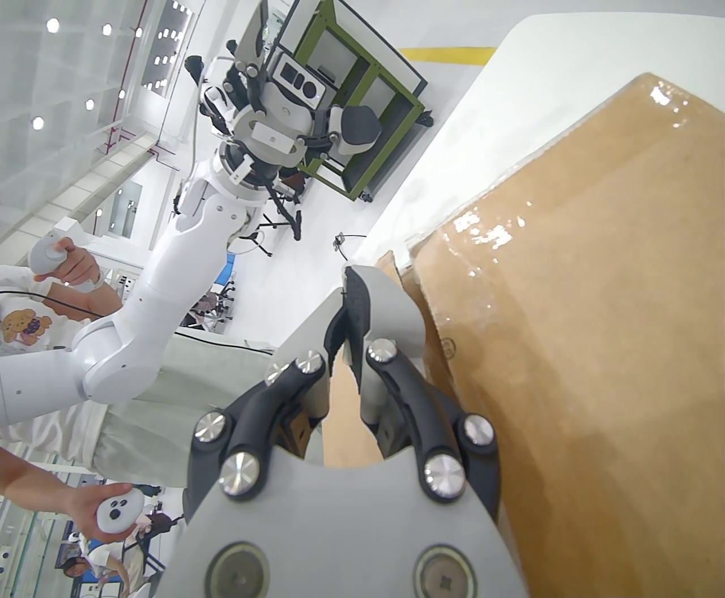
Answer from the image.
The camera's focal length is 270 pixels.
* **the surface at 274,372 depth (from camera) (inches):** 3.2
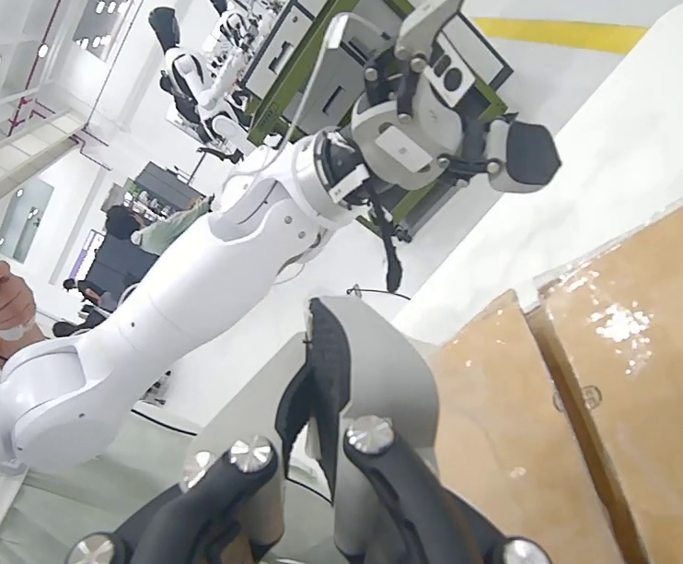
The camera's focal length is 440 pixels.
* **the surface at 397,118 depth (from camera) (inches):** 11.9
